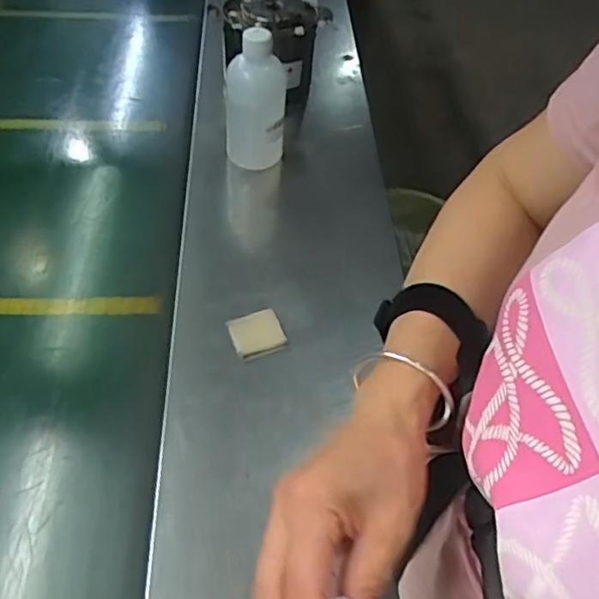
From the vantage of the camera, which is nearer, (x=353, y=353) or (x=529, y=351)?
(x=529, y=351)

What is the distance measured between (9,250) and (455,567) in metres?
1.158

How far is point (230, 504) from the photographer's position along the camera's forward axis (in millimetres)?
564

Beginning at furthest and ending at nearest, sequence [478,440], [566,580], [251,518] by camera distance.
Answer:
[251,518] → [478,440] → [566,580]

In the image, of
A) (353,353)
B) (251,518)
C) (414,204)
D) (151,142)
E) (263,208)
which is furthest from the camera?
(414,204)

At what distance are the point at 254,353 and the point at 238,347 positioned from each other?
0.061 ft

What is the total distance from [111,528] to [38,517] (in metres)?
0.068

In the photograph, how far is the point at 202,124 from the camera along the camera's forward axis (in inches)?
42.34

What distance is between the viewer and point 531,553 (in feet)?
0.872

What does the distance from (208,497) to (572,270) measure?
1.309 feet

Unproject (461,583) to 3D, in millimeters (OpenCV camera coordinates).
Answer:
(92, 161, 356)

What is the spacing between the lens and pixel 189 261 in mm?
802

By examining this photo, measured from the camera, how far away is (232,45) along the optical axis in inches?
43.43

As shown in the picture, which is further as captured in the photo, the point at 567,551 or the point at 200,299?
the point at 200,299

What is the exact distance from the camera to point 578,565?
9.68 inches

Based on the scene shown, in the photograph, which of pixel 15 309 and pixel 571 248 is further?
pixel 15 309

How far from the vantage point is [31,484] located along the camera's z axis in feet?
1.936

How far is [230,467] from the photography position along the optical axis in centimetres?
58.9

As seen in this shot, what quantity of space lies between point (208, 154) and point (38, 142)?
27.4cm

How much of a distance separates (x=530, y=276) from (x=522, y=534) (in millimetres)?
118

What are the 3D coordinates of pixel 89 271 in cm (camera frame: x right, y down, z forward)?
(-27.0, -3.6, 80.5)

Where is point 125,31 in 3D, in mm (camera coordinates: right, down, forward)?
(-365, -563, 1315)

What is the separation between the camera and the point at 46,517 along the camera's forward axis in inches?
22.35
